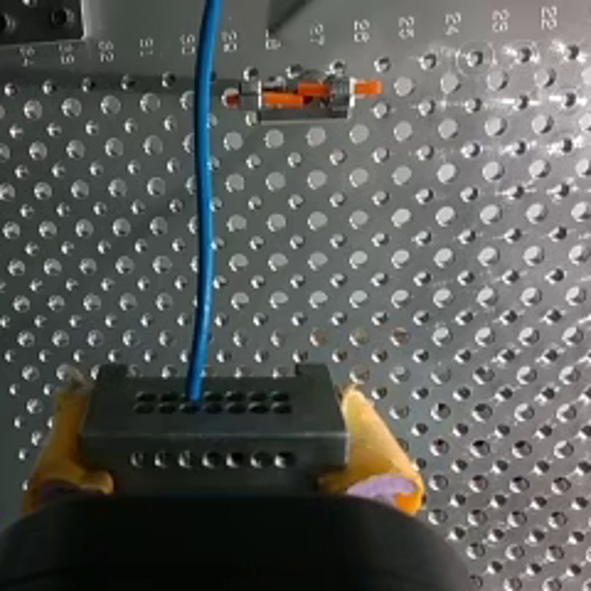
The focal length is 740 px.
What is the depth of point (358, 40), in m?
0.338
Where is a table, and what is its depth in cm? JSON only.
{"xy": [538, 306], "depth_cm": 35.9}
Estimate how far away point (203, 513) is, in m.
0.084
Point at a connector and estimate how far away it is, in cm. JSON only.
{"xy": [213, 414], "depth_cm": 11.7}
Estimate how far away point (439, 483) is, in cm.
39.5
